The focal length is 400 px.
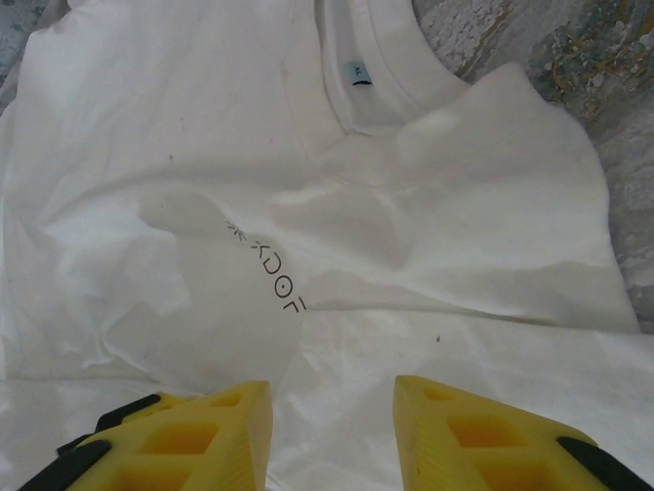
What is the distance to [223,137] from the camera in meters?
0.279

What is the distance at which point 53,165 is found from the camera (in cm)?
41.1

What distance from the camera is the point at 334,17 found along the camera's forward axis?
23.2 cm

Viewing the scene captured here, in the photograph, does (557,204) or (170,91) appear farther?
(170,91)

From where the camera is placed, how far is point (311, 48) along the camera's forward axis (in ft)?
0.790

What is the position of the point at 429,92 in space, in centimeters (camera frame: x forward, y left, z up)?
(20.3, -5.2, 7.8)

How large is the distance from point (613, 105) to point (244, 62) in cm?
21.5

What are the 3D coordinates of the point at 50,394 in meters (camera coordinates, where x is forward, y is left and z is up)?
(0.409, 0.288, -0.154)

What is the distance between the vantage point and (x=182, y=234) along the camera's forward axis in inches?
11.85

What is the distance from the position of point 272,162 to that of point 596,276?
18.6 centimetres

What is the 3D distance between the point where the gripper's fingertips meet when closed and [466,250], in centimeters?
12.2

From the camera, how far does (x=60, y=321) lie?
400 millimetres

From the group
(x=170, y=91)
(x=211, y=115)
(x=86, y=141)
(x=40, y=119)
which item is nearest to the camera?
(x=211, y=115)

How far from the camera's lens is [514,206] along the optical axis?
18.1cm

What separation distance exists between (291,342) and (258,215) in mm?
84

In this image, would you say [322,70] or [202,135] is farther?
[202,135]

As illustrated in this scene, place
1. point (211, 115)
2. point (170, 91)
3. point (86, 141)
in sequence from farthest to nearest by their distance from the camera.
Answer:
1. point (86, 141)
2. point (170, 91)
3. point (211, 115)

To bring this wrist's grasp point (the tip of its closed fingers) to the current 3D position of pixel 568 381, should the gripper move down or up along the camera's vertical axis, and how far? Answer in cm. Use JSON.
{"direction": "down", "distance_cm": 2.3}

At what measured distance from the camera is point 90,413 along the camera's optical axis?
36.6cm

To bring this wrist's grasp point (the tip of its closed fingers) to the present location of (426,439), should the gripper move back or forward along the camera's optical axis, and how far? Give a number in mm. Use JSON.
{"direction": "back", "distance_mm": 28}

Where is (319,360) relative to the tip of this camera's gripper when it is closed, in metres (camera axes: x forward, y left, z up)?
(0.141, 0.006, -0.032)

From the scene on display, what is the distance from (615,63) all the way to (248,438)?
19.4 centimetres

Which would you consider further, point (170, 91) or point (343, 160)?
point (170, 91)

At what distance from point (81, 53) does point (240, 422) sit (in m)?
0.444

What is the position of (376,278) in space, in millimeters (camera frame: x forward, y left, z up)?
(216, -26, -18)

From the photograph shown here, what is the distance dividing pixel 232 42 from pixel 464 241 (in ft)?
0.690

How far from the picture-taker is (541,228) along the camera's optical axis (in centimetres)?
17.6
